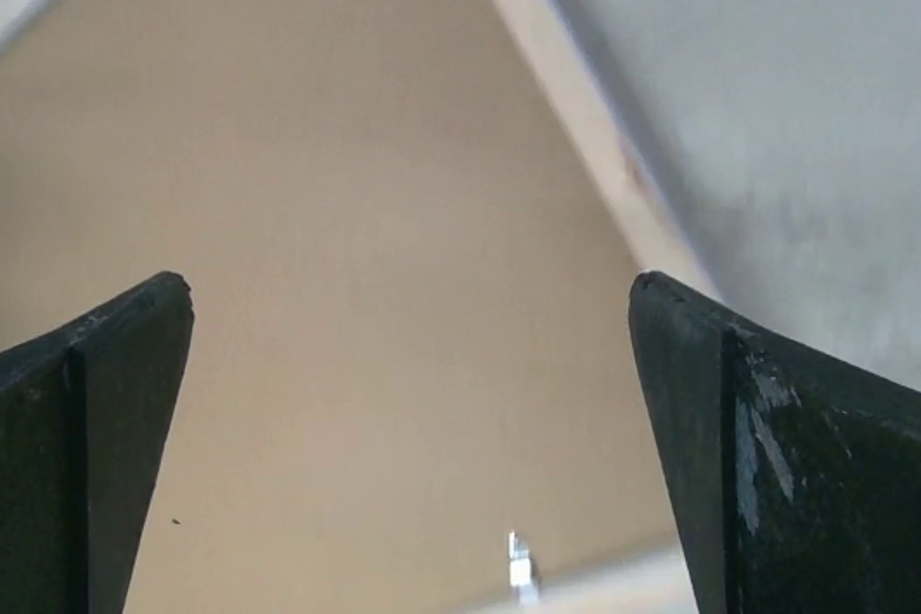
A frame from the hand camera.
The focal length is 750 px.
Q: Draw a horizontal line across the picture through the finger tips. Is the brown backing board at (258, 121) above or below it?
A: above
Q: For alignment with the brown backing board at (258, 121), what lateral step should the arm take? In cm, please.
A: 6.3 cm to the left
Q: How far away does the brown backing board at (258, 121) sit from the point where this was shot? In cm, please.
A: roughly 30.8 cm
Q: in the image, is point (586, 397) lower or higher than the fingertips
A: lower
